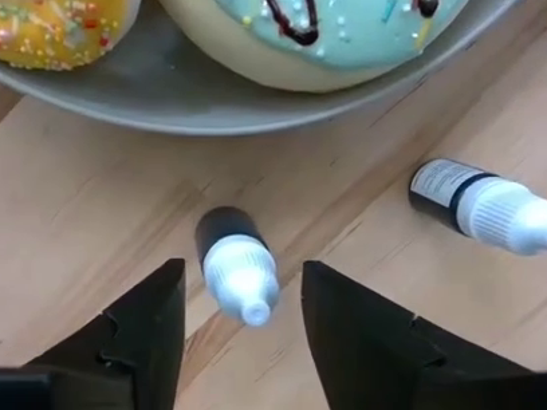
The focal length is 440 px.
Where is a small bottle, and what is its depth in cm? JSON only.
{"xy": [483, 204], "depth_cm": 10.8}
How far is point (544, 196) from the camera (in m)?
0.14
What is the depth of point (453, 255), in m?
0.15
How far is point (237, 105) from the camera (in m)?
0.11
